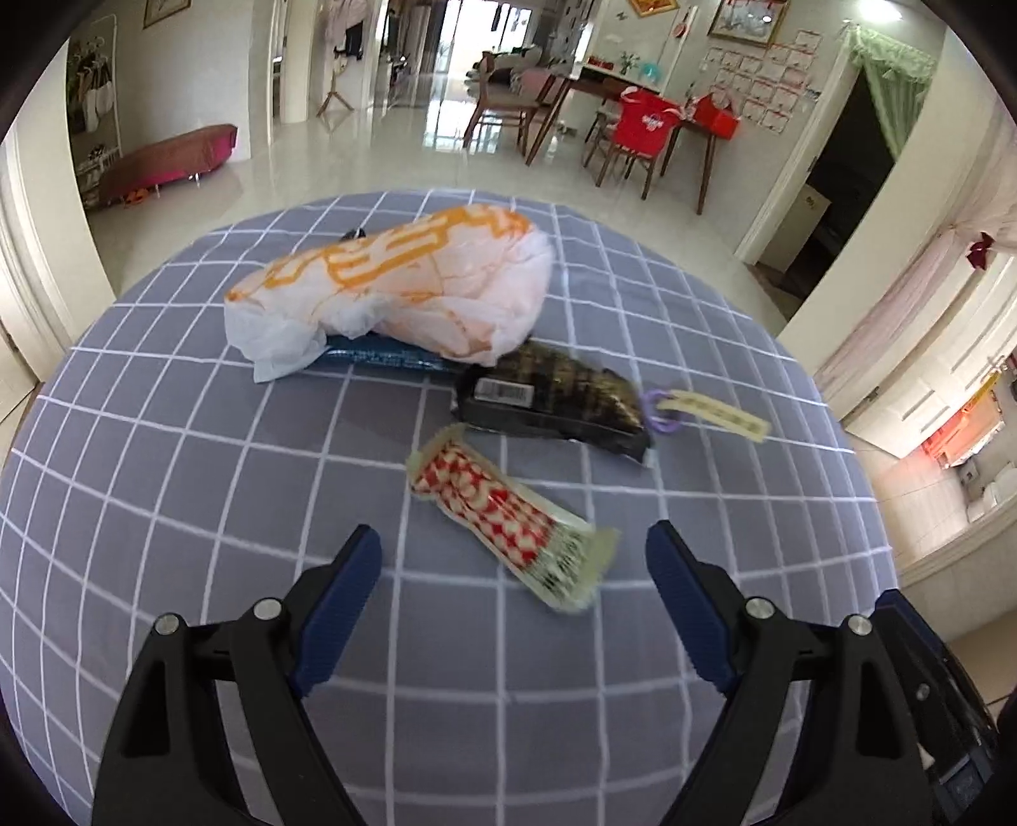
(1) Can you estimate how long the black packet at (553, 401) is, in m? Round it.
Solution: 0.08
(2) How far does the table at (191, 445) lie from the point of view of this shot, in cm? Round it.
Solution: 11
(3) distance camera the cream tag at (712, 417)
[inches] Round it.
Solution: 7
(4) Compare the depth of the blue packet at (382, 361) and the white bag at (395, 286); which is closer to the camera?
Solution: white bag
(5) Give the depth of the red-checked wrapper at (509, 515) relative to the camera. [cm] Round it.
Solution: 12
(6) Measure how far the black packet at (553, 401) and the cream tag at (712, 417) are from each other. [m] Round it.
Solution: 0.08
